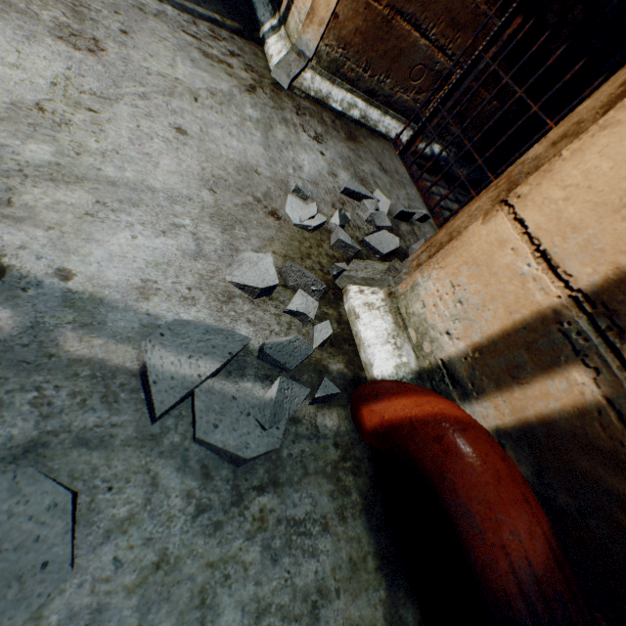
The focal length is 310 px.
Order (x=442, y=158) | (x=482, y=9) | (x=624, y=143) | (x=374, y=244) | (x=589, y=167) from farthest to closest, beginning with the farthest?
(x=442, y=158)
(x=482, y=9)
(x=374, y=244)
(x=589, y=167)
(x=624, y=143)

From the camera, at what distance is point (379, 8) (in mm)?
1899

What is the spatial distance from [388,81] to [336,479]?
2.61m

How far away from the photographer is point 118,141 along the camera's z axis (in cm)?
109

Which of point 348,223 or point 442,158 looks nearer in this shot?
point 348,223

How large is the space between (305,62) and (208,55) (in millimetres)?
632

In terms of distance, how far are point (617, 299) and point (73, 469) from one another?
44.8 inches

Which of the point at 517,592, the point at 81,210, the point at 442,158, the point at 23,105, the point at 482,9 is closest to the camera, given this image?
the point at 517,592

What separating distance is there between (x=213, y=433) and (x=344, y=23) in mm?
2426

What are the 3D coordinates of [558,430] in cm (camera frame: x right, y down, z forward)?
(56, 27, 71)

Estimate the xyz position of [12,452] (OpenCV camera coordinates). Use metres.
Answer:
(-0.55, 0.26, 0.57)

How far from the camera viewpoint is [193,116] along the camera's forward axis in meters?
1.39

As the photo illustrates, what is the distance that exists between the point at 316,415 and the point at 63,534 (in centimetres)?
60

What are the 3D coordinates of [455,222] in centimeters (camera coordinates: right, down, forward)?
(45, -29, 100)

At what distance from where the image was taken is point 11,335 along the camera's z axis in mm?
661

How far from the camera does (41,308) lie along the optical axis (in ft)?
2.34

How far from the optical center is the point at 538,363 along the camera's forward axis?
2.48ft

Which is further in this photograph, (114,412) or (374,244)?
(374,244)

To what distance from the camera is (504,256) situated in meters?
0.84

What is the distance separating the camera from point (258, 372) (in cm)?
91

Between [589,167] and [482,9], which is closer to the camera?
[589,167]

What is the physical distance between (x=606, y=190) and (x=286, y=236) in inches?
38.1

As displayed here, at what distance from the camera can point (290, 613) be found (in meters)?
0.66
